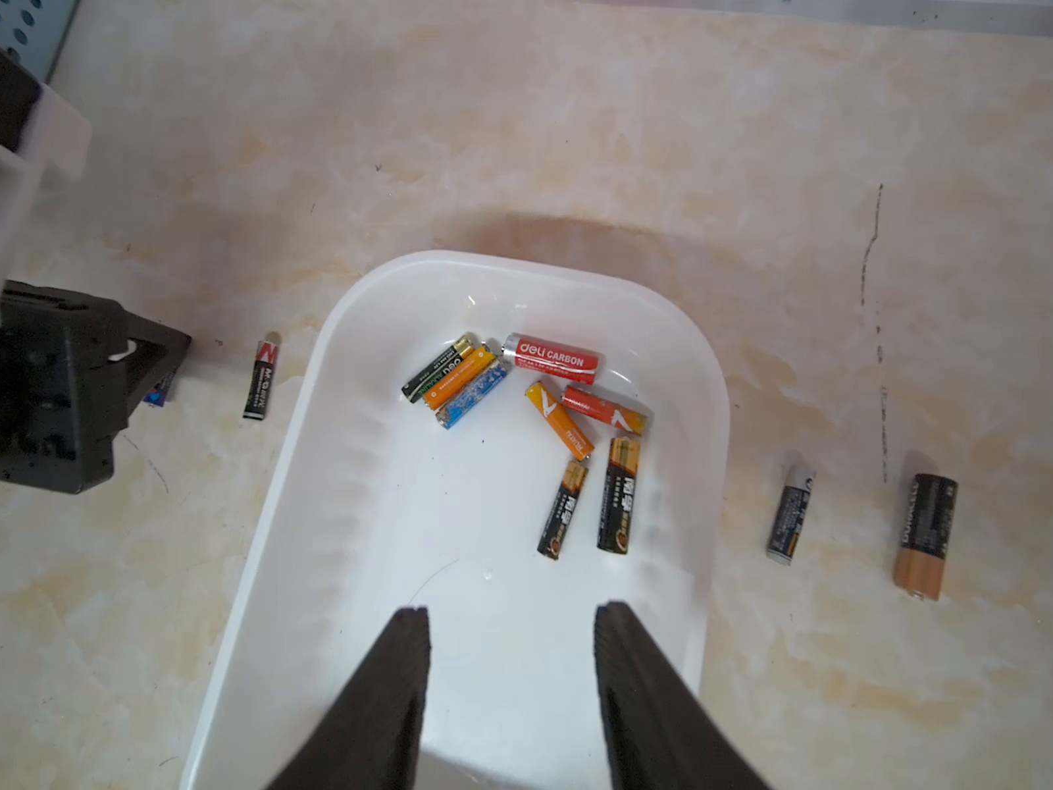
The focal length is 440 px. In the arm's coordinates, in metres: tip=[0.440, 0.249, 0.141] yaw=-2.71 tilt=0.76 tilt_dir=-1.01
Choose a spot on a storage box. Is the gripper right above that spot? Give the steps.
Storage box: pixel (416, 534)
Going straight down, the gripper lands at: (540, 580)
Offset right in the picture ≈ -0.063 m
Offset up in the picture ≈ 0.019 m
Picture right, in the arm's axes = (cos(yaw), sin(yaw)) = (cos(-2.71), sin(-2.71)) = (-0.908, -0.418)
Picture up, in the arm's axes = (-sin(yaw), cos(yaw)) = (0.418, -0.908)
Move = offset right * picture right + offset up * picture up = -0.063 * (-0.908, -0.418) + 0.019 * (0.418, -0.908) = (0.065, 0.009) m
Goal = tip + move = (0.440, 0.249) + (0.065, 0.009) = (0.505, 0.258) m
Distance to move = sqrt(0.065^2 + 0.009^2) = 0.066 m
Lined up (within 0.02 m)? 0.066 >= 0.02, so no
